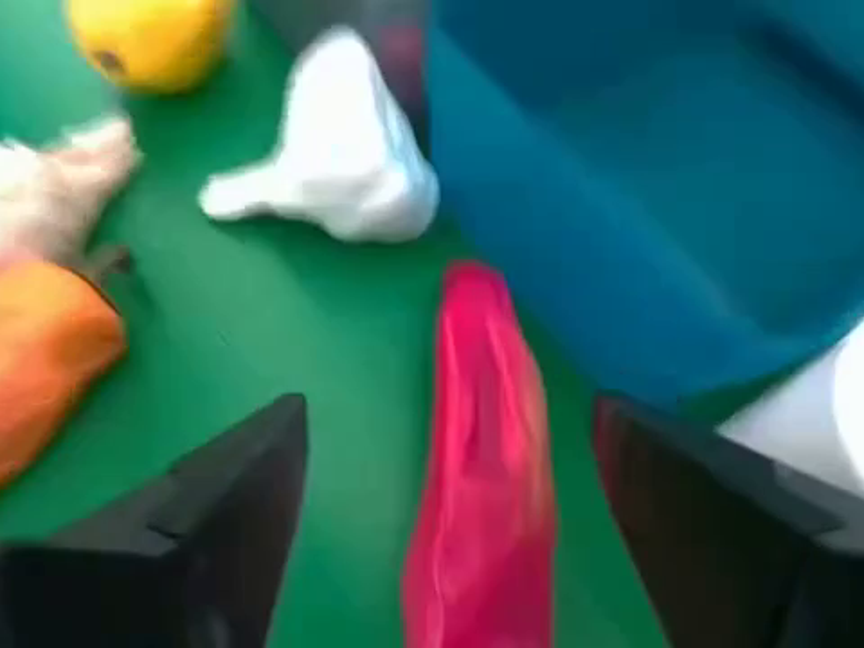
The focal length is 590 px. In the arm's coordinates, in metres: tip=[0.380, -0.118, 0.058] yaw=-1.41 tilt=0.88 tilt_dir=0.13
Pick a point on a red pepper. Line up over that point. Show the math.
Red pepper: at (477, 449)
Going straight down, the gripper lands at: (416, 501)
Gap right in the picture: about 0.009 m
Gap up in the picture: about 0.002 m
Picture right, in the arm's axes = (cos(yaw), sin(yaw)) = (cos(-1.41), sin(-1.41)) = (0.160, -0.987)
Picture up, in the arm's axes = (-sin(yaw), cos(yaw)) = (0.987, 0.160)
Move = gap right * picture right + gap up * picture up = 0.009 * (0.160, -0.987) + 0.002 * (0.987, 0.160) = (0.003, -0.009) m
Goal = tip + move = (0.380, -0.118) + (0.003, -0.009) = (0.383, -0.127) m
Length of the move = sqrt(0.003^2 + (-0.009)^2) = 0.009 m
Lined up to begin with (within 0.02 m)? 0.009 < 0.02, so yes
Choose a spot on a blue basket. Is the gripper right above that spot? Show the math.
Blue basket: at (677, 180)
Going straight down, the gripper lands at: (416, 501)
Gap right in the picture: about 0.105 m
Gap up in the picture: about 0.125 m
Picture right, in the arm's axes = (cos(yaw), sin(yaw)) = (cos(-1.41), sin(-1.41)) = (0.160, -0.987)
Picture up, in the arm's axes = (-sin(yaw), cos(yaw)) = (0.987, 0.160)
Move = gap right * picture right + gap up * picture up = 0.105 * (0.160, -0.987) + 0.125 * (0.987, 0.160) = (0.140, -0.084) m
Goal = tip + move = (0.380, -0.118) + (0.140, -0.084) = (0.520, -0.202) m
Length of the move = sqrt(0.140^2 + (-0.084)^2) = 0.163 m
Lined up (within 0.02 m)? 0.163 >= 0.02, so no
